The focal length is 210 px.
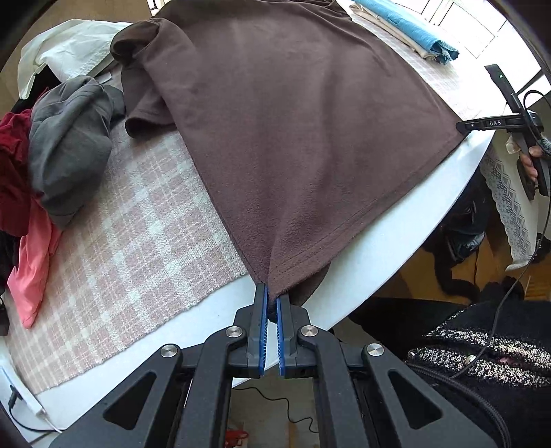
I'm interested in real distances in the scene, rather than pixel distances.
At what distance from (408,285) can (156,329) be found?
26.99 inches

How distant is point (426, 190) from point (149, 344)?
1.012 feet

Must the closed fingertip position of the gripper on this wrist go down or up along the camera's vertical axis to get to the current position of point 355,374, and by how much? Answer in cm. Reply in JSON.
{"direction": "down", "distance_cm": 2.2}

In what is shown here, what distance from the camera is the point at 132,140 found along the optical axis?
164 mm

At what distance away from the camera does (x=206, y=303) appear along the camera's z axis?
0.146 metres

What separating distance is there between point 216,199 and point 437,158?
9.97 inches

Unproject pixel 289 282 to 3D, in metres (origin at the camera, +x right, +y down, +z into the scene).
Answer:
(0.009, 0.029, 0.120)

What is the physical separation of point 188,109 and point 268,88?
7.6 cm

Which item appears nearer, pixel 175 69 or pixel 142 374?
pixel 142 374

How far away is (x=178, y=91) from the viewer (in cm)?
15.6

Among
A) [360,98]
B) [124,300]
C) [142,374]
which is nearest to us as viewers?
[142,374]

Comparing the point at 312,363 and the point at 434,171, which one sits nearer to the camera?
the point at 312,363

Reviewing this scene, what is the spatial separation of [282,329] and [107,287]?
15.5 centimetres

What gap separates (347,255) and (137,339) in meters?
0.189

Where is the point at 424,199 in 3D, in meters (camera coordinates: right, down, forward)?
(0.162, -0.035, 0.185)

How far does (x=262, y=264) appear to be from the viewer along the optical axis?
135mm

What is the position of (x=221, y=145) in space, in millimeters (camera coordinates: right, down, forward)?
(-40, -66, 151)

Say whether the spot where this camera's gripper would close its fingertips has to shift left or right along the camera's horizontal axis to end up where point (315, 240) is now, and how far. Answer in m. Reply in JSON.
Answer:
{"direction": "right", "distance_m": 0.028}

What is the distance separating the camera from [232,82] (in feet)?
0.539

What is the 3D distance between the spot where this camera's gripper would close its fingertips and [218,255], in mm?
50

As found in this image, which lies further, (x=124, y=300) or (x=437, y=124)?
(x=437, y=124)

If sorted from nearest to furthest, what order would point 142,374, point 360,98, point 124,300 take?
point 142,374 < point 124,300 < point 360,98

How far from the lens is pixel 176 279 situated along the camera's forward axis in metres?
0.147

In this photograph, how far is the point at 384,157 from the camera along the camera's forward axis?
0.175 meters

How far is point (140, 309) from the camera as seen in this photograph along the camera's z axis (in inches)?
5.45

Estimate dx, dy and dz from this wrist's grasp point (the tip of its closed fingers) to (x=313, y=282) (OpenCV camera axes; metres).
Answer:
(0.026, -0.002, 0.005)

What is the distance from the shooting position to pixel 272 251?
0.442 ft
